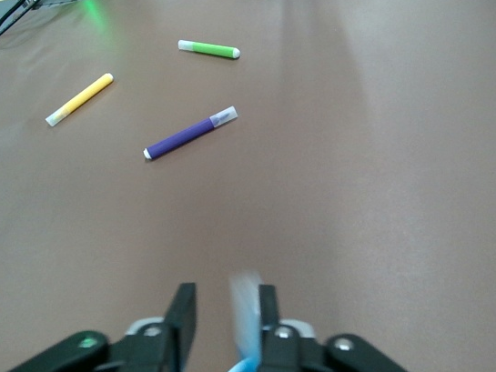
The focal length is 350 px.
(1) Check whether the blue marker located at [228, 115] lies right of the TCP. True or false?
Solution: false
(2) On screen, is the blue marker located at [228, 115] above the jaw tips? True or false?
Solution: True.
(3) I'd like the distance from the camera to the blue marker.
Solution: Its depth is about 18.3 inches.
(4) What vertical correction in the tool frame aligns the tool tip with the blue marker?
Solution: Around 4.2 inches up, I think.
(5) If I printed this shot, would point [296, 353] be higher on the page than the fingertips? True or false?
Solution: False.
